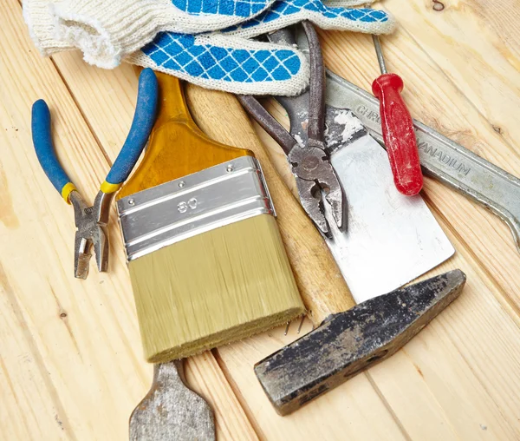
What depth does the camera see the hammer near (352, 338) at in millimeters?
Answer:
Maybe 439 millimeters.
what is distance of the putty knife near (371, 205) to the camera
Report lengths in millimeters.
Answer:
Roughly 484 millimeters from the viewpoint.
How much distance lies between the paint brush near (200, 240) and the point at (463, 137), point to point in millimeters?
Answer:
168 millimeters or so.
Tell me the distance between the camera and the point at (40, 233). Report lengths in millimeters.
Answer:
The point at (40, 233) sits about 516 millimeters away.
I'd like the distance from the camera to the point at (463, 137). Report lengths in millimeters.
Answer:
Maybe 505 millimeters.
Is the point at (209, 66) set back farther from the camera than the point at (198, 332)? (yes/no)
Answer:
Yes.
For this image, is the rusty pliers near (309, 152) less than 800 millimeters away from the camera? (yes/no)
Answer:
Yes.
